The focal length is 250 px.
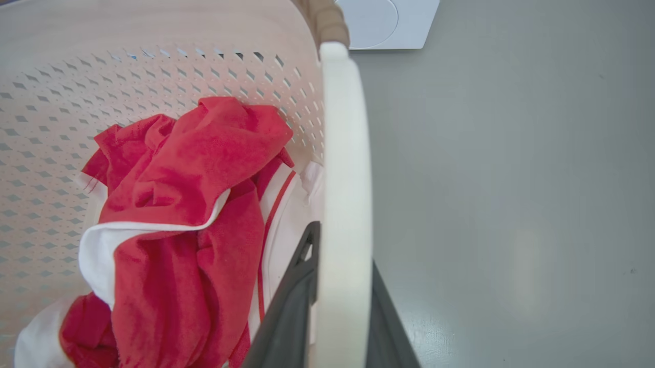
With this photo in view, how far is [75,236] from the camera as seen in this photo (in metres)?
0.203

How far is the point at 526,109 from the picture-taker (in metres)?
0.199

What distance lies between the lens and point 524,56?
0.211m

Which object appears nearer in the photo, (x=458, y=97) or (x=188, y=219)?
(x=188, y=219)

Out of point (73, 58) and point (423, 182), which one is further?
point (423, 182)

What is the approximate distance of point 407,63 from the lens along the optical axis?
223mm

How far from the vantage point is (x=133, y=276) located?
11.7 centimetres

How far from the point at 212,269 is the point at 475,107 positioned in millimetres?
224

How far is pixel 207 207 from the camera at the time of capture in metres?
0.122

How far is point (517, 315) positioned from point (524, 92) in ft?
0.574

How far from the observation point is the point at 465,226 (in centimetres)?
19.4

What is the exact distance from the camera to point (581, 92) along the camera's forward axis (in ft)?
0.654

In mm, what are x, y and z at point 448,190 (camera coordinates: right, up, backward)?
(97, -5, -201)

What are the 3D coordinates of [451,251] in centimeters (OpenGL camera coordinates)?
(9.6, -5.2, -19.4)

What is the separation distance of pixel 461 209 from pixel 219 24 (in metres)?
0.199

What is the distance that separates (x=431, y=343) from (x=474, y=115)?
18.3 centimetres

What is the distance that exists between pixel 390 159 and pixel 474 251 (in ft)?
0.314

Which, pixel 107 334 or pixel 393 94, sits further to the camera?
pixel 393 94

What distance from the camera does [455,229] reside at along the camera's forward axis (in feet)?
0.641

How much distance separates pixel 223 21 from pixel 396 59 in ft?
0.532

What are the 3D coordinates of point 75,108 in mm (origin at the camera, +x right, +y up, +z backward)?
(-174, 53, -168)
